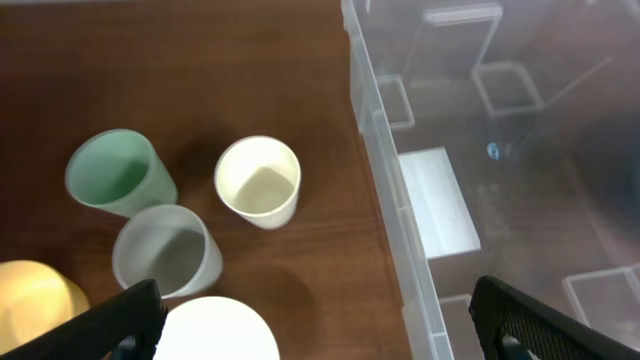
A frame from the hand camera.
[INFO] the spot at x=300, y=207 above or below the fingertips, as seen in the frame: above
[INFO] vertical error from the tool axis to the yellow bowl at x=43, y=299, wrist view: down: 176 mm
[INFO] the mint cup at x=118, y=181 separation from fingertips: 332 mm
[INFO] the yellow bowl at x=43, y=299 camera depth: 322 mm
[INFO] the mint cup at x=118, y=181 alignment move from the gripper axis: left: 217 mm, down: 80 mm
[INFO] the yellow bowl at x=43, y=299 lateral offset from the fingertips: left: 277 mm
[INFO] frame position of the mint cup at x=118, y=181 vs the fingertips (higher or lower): higher
